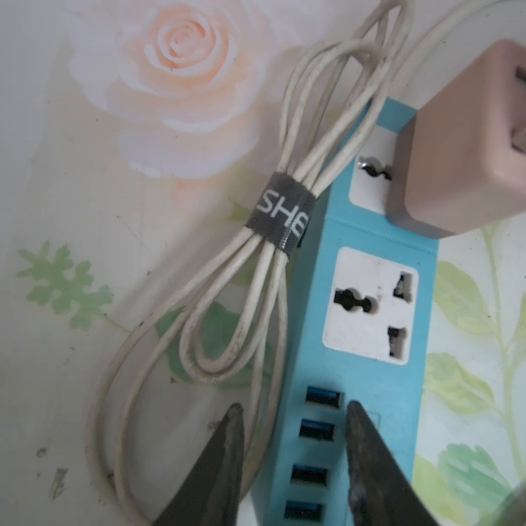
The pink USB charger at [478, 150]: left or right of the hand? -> right
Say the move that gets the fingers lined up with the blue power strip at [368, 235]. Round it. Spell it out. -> right by one inch / up by two inches
